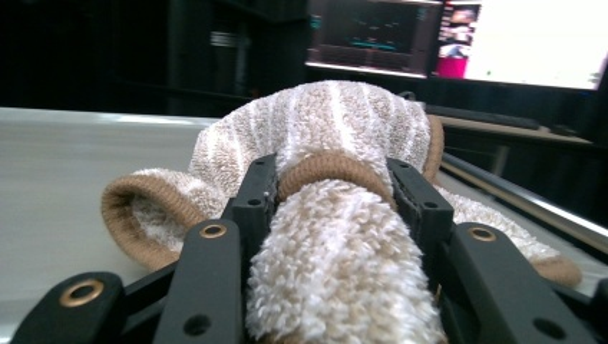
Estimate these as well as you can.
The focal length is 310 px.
**Question:** Does the surface at 247,247 lie farther from the camera than the surface at 221,83? Reply YES or NO.
**Answer:** NO.

**Question:** Out of the surface at 432,220 and the surface at 509,55, which is closer in?
**Answer:** The surface at 432,220.

**Question:** Depth of the surface at 483,106 from the viewer (m)?
**Answer:** 1.45 m.

**Question:** whats closer to the camera the surface at 575,184 or the surface at 52,92
**Answer:** The surface at 52,92.

**Question:** what's the real distance the surface at 221,83 to the surface at 432,220
Give it in m.
**Answer:** 2.04 m.

**Question:** Say how far the surface at 52,92 is from the surface at 575,184. Give it in m.
**Answer:** 2.51 m.

